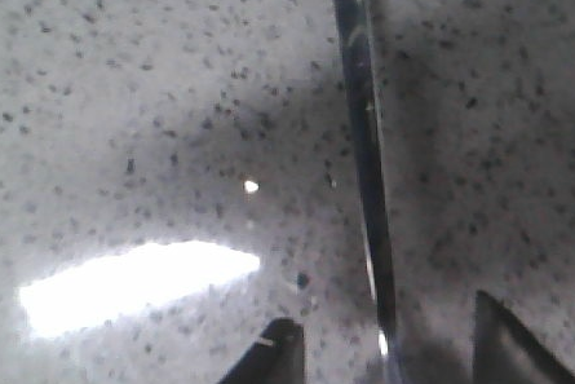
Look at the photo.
The gripper-frame move from the fingertips to the long-handled spoon @ (x=358, y=124) is 0.008 metres left, 0.035 metres up and 0.037 metres forward.
